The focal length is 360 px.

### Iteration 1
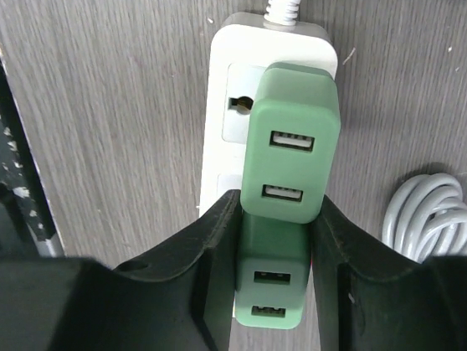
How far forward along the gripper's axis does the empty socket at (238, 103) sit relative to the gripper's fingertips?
Roughly 3cm.

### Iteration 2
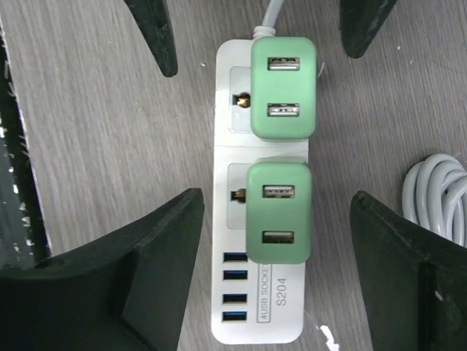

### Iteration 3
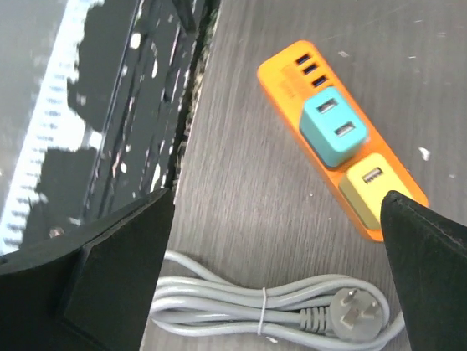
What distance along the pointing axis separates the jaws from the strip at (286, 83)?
About 13cm along the axis.

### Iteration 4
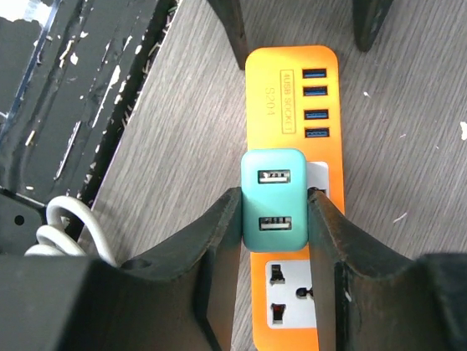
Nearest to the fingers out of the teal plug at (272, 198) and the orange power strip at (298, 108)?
The teal plug is nearest.

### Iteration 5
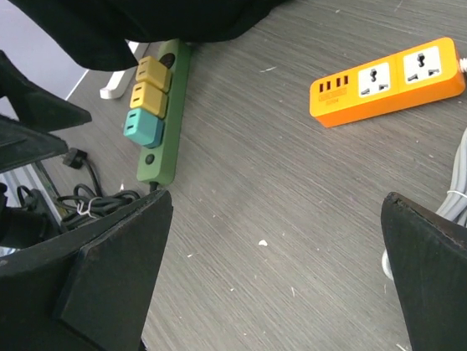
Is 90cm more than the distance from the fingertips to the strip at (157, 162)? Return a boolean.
True

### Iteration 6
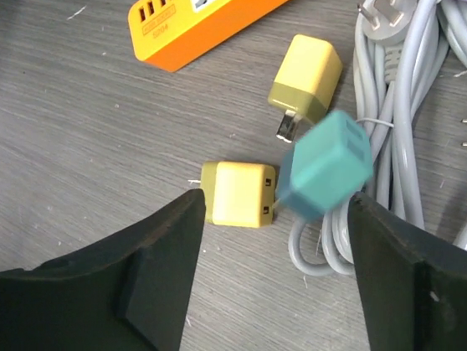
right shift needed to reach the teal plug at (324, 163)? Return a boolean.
True
